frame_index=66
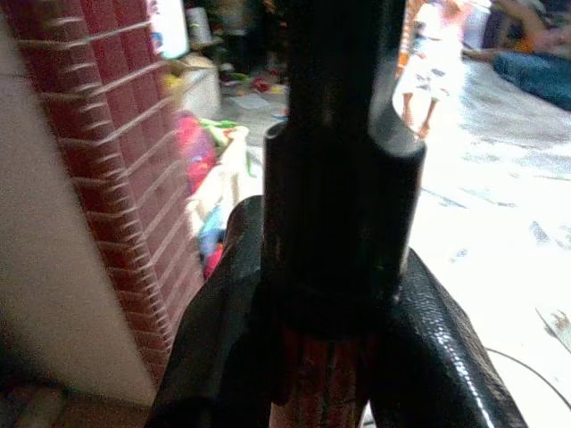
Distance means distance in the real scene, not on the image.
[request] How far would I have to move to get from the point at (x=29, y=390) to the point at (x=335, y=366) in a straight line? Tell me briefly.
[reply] Straight line: 102 centimetres.
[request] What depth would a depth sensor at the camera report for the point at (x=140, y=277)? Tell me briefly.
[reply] 52 centimetres.
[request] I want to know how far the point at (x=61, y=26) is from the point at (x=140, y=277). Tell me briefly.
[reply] roughly 33 centimetres
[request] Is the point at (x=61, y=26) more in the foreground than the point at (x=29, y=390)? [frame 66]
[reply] Yes.
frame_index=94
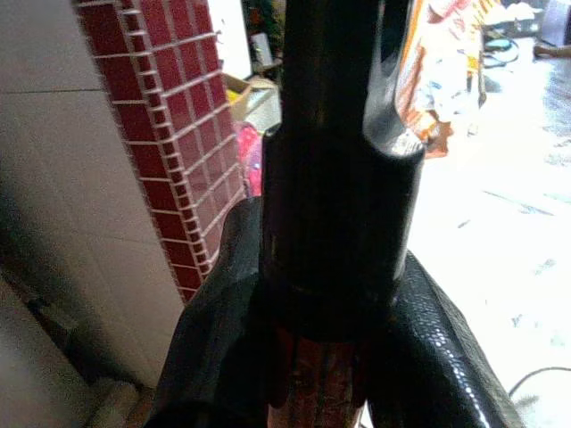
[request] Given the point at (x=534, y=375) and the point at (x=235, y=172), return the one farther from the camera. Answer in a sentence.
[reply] The more distant is the point at (x=534, y=375).
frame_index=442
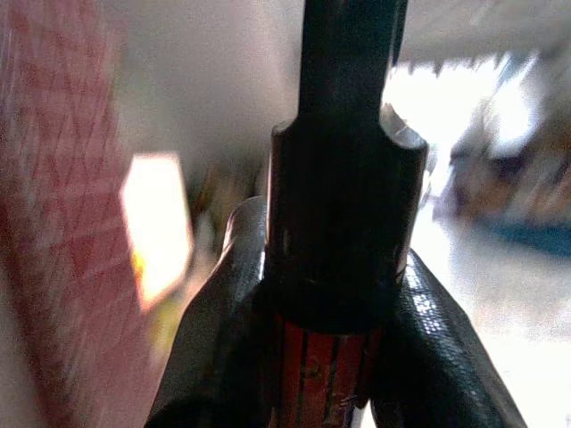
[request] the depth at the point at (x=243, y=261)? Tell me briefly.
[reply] Estimated at 7 centimetres.
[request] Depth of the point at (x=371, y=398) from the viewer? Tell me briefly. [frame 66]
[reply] About 7 centimetres.
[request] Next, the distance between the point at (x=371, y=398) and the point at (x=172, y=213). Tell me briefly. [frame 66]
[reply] 56 centimetres
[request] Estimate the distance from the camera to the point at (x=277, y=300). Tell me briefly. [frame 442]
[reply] 6 centimetres from the camera.
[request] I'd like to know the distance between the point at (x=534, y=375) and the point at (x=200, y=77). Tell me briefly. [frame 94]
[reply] 93 centimetres
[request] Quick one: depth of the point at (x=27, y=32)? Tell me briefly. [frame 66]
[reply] Looks like 34 centimetres.
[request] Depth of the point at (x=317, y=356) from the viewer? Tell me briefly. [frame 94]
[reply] Close to 6 centimetres.
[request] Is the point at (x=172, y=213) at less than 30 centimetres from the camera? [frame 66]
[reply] No.
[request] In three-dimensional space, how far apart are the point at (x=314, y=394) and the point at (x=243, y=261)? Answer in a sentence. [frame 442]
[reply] It's about 3 centimetres.
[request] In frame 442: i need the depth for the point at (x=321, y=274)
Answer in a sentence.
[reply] It's 6 centimetres away.
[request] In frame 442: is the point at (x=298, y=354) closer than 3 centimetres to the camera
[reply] No.
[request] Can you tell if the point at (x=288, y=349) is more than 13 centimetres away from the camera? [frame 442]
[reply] No.
